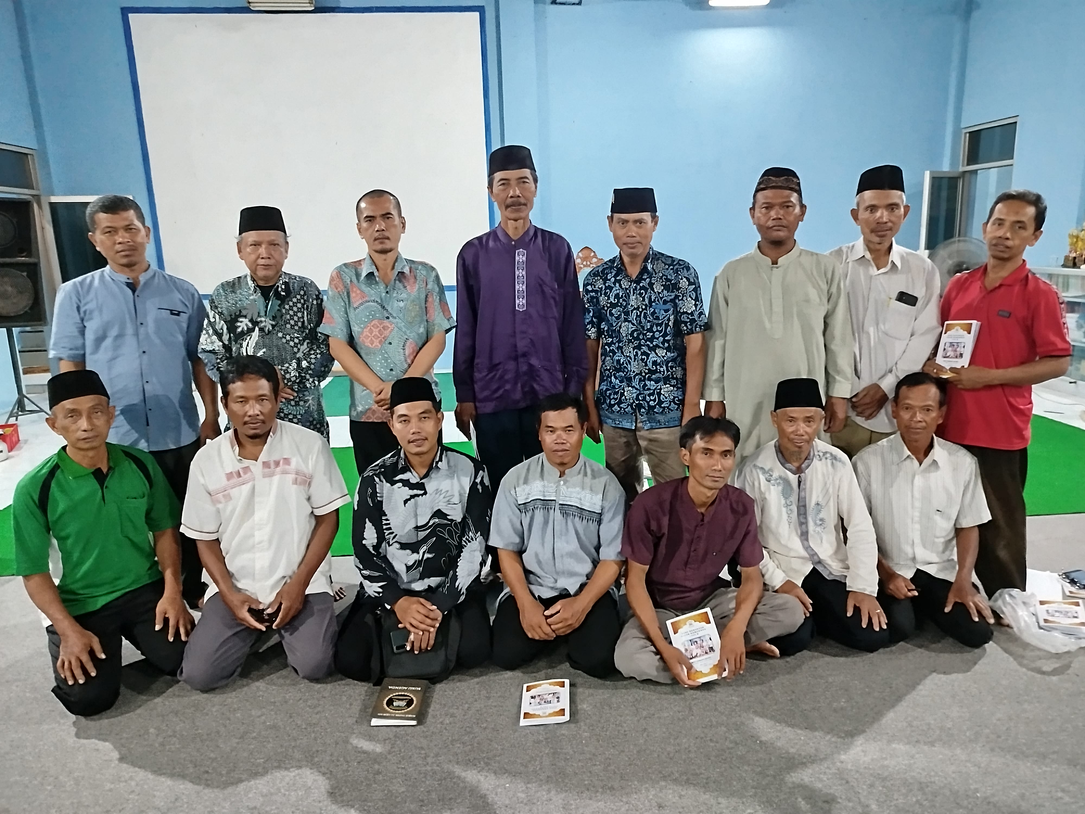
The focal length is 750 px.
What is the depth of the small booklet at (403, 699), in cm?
240.7
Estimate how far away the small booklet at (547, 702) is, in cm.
238.5
